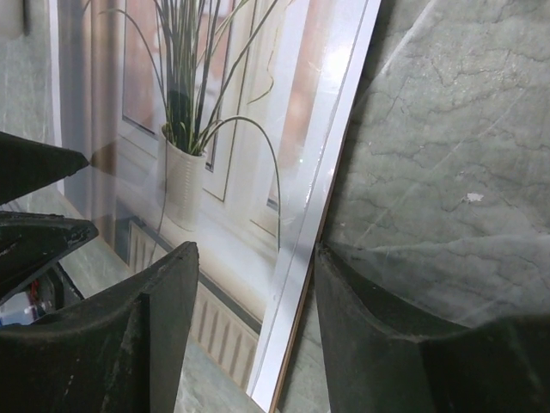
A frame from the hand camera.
What's the z-distance of the surface at (219, 323) from the camera? (in mm) Just the number.
207

how about the surface at (439, 138), is it farther than 50 millimetres from the camera
Yes

Please identify which of the surface at (174, 21) and the surface at (149, 350) is nearest the camera.
surface at (149, 350)

